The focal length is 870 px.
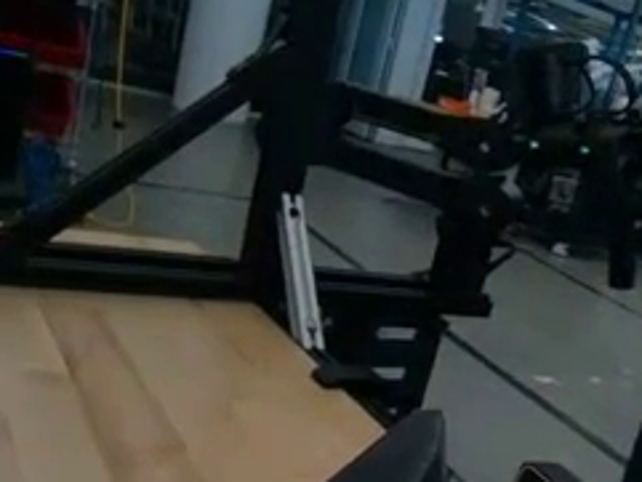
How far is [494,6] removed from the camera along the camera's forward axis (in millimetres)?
5544

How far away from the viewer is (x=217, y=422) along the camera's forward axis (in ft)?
1.945

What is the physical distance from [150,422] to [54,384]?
0.233 ft

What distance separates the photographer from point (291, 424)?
0.611 metres

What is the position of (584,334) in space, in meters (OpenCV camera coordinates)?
(1.322, 0.465, 4.174)

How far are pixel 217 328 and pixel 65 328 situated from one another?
0.126 metres

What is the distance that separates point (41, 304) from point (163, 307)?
0.101 meters

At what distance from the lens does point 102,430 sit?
0.549 meters

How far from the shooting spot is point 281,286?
83.8 centimetres

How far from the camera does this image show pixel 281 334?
0.787m

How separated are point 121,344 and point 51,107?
4.040m

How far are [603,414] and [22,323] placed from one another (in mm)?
2880

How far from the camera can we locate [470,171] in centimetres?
88.9

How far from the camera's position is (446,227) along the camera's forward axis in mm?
958

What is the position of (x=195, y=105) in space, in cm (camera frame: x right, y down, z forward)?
(-10.2, -11.5, 78.5)

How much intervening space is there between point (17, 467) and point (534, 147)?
56.8 centimetres

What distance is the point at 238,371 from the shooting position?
684 millimetres

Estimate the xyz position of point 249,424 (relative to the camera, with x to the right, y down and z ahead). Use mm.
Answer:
(-47, 125, 598)
